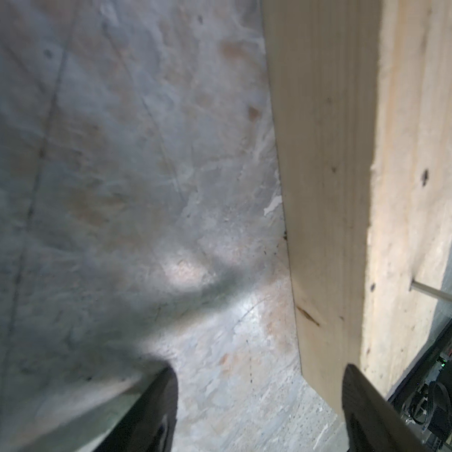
My camera shows the wooden block at (380,71); should I move up or down in this frame to point straight at it? Answer in JSON.
Answer: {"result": "up"}
From the wrist camera, does the wooden block at (380,71) show up left or right of the gripper? Answer in JSON.
Answer: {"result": "right"}
